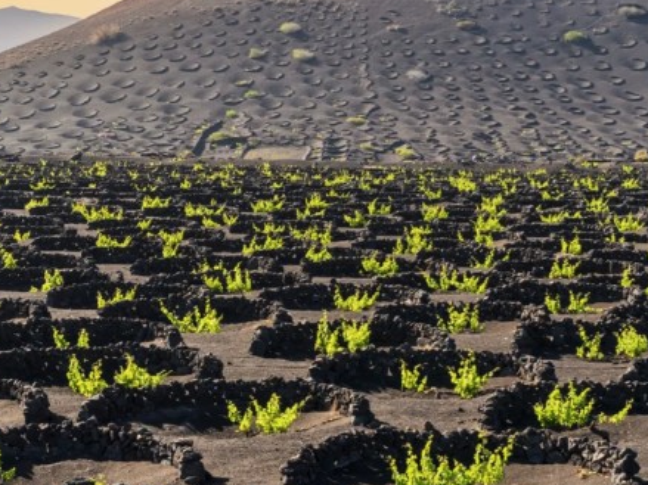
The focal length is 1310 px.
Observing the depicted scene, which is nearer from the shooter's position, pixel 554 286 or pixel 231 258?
pixel 554 286

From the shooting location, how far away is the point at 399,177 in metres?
63.3

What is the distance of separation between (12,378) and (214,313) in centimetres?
502

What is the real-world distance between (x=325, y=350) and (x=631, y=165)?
5847 cm

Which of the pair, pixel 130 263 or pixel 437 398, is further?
pixel 130 263

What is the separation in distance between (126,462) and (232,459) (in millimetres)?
1159

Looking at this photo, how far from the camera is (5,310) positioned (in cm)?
2378

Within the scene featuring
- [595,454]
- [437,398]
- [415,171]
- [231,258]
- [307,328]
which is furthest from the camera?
[415,171]

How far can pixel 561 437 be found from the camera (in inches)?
566

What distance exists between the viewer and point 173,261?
1179 inches

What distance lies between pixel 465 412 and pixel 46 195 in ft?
118

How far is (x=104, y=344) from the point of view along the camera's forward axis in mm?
21350

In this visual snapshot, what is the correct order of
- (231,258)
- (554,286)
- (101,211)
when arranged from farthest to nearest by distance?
(101,211) > (231,258) > (554,286)

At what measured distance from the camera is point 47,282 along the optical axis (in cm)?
2638

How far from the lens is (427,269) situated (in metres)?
29.6

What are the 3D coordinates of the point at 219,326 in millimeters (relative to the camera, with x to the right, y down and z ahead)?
(-1825, 1465, 22754)

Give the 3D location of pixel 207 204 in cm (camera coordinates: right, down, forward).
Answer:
(-414, -136, 4641)

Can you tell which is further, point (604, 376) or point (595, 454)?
point (604, 376)

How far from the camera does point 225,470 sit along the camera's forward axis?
13850 millimetres

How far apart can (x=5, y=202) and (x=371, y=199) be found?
13.2 m

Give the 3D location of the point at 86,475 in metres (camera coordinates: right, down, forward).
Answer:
(-2.53, 2.48, 13.86)

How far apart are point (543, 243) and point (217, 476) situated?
20958mm

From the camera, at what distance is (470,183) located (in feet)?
185
